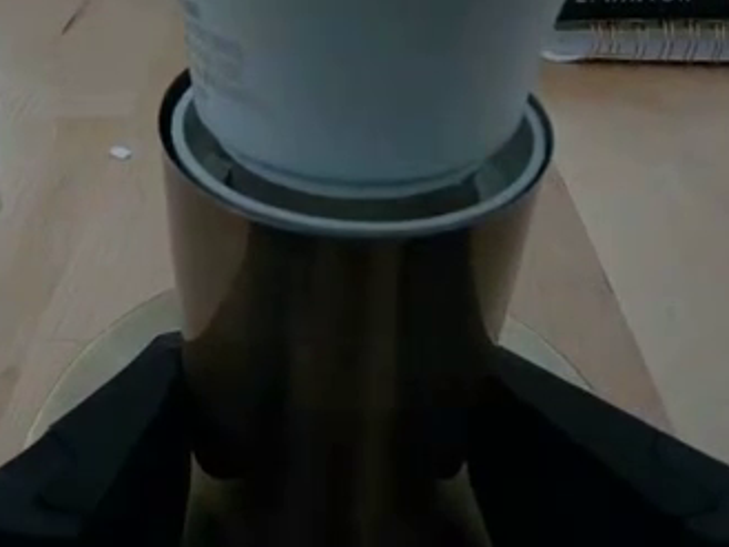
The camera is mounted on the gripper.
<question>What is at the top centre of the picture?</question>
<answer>A white cup.</answer>
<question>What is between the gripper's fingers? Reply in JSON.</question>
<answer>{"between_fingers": "shiny metallic cylinder"}</answer>
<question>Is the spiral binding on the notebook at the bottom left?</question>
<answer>No, it's at the top right.</answer>
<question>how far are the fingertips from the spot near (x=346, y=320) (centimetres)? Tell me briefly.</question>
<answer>Around 4 centimeters, I'd say.</answer>
